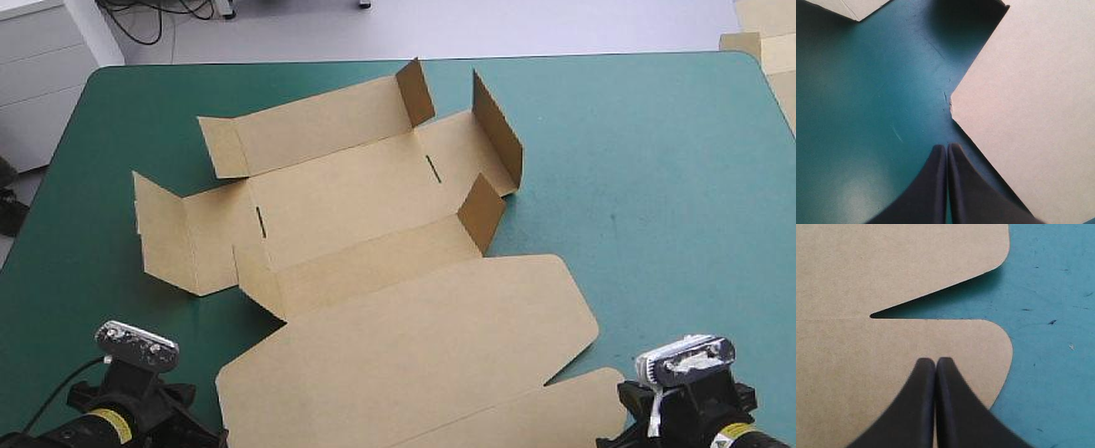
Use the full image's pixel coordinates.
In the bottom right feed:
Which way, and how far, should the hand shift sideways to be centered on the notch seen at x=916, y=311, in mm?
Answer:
From here, 10 millimeters left.
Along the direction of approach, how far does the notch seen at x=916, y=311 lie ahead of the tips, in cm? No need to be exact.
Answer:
Still 11 centimeters.
